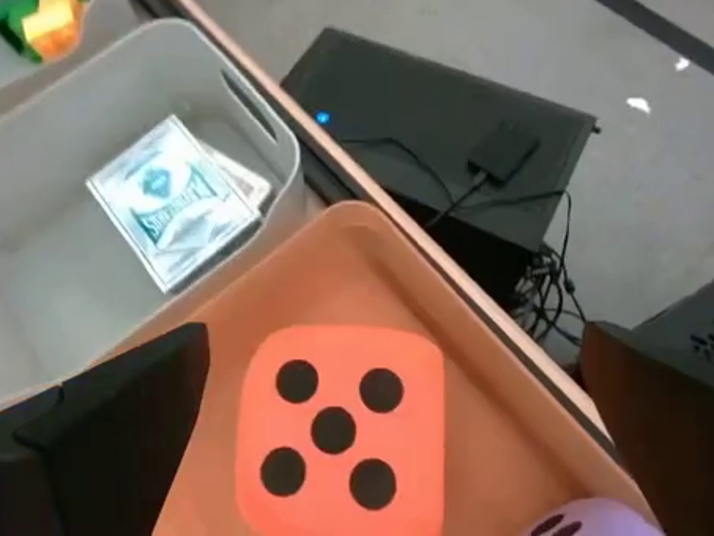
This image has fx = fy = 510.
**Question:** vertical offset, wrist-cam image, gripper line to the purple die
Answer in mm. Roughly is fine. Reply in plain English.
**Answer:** It's 103 millimetres down.

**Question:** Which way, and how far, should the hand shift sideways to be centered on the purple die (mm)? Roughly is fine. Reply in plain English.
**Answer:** It comes to 82 millimetres to the right.

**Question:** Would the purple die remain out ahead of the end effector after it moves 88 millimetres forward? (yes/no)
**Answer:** No.

